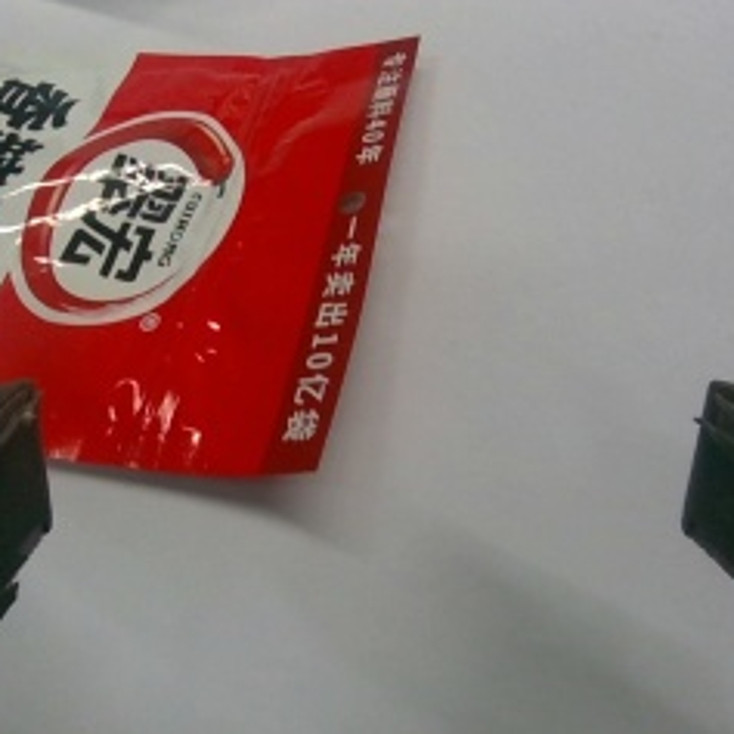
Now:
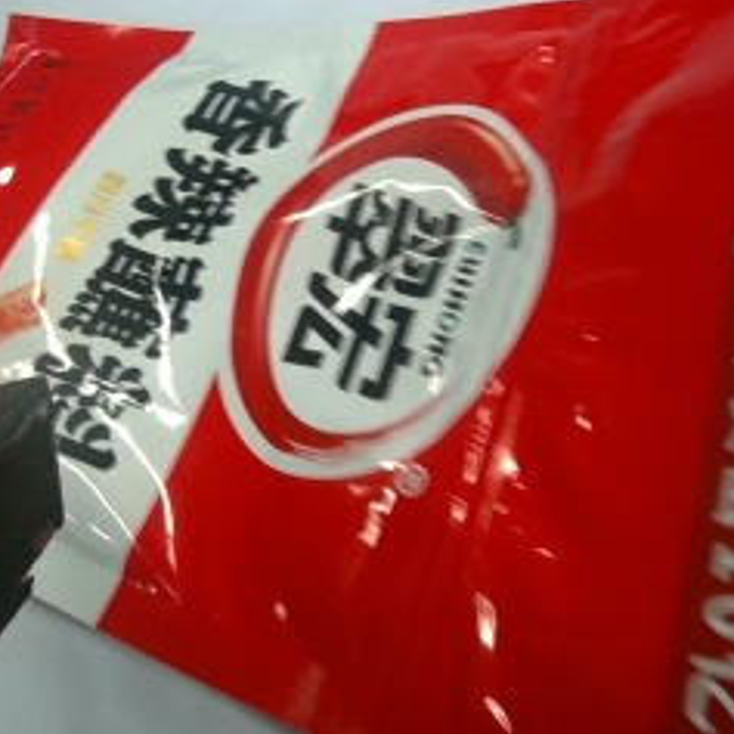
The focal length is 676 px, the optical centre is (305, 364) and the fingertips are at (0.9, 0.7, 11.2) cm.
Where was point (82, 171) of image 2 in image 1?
out of view
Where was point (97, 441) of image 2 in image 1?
out of view
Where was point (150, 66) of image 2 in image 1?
out of view
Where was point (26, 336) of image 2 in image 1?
out of view
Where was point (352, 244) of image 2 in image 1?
[114, 191]
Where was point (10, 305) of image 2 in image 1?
out of view
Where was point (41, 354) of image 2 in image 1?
out of view
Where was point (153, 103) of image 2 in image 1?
out of view
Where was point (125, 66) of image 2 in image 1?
out of view
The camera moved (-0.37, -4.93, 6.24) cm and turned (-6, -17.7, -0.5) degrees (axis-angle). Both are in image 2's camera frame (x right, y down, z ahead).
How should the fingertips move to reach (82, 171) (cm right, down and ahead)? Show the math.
Same point in image 1: out of view, so can't triangulate
Depth by eye ≈ 16.6 cm
Right of the camera = (x − centre x) × depth / focal length = (82 − 305) × 16.6 / 676 = -5.5 cm
Down from the camera = (y − centre y) × depth / focal length = (171 − 364) × 16.6 / 676 = -4.7 cm
From the fingertips = (right, down, depth) − fingertips = (-5.5, -4.7, 16.6) − (0.9, 0.7, 11.2) = (-6.4, -5.4, 5.4) cm
Would closing now pinch that exact spot? no
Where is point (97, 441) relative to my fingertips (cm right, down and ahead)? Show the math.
Same point in image 1: out of view, so can't triangulate
Depth by eye ≈ 13.5 cm
Right of the camera = (x − centre x) × depth / focal length = (97 − 305) × 13.5 / 676 = -4.2 cm
Down from the camera = (y − centre y) × depth / focal length = (441 − 364) × 13.5 / 676 = 1.5 cm
From the fingertips = (right, down, depth) − fingertips = (-4.2, 1.5, 13.5) − (0.9, 0.7, 11.2) = (-5.1, 0.8, 2.3) cm
Would closing now pinch that exact spot? no
